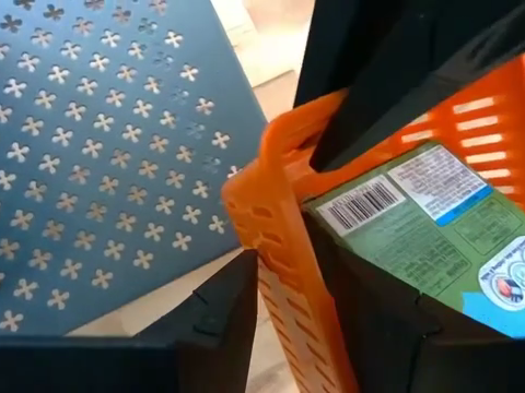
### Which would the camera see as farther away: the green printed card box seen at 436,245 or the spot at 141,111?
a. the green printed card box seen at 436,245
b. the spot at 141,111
b

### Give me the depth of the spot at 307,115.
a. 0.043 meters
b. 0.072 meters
b

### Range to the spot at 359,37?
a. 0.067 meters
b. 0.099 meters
a

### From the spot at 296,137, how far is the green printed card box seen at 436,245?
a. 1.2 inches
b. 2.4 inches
b

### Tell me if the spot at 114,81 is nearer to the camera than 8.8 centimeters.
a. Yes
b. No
b

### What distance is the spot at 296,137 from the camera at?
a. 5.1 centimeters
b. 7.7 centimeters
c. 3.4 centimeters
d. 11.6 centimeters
b

